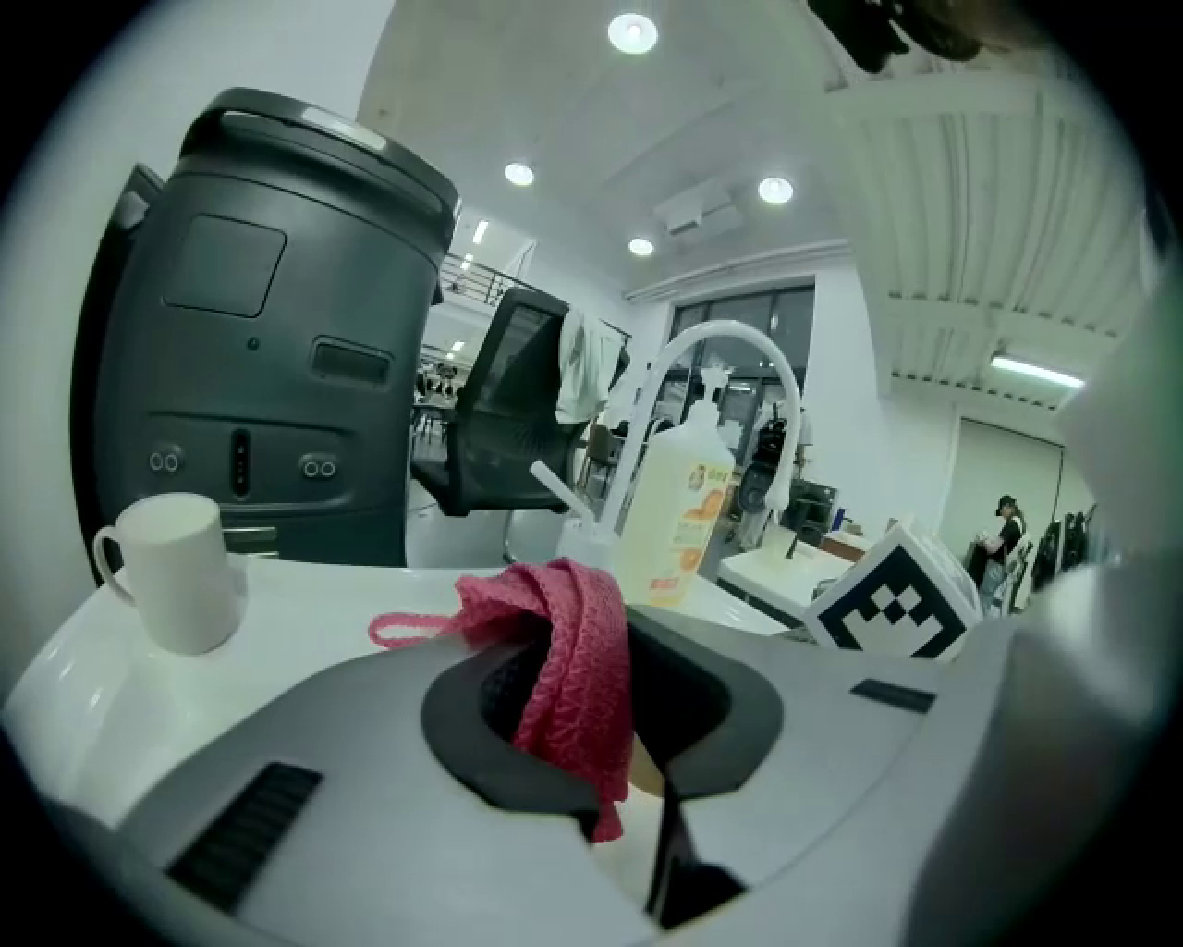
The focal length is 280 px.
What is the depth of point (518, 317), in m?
0.612
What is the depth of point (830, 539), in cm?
154.8
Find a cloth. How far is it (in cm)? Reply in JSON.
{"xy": [588, 343], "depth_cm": 67.8}
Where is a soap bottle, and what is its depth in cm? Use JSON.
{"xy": [684, 481], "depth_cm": 28.7}
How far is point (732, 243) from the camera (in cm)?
427.9
